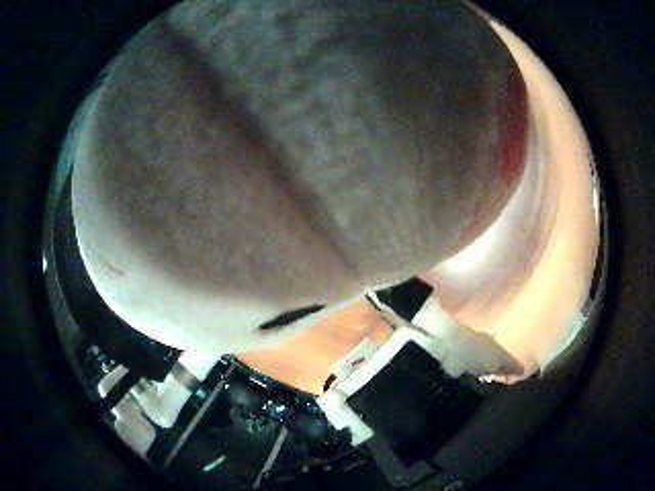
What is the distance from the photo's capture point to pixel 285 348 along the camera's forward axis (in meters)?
0.17

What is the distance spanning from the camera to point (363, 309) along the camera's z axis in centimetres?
11.3

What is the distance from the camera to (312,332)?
13.8 centimetres

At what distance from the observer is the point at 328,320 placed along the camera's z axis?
12.6 centimetres

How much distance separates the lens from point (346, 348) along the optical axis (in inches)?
5.41
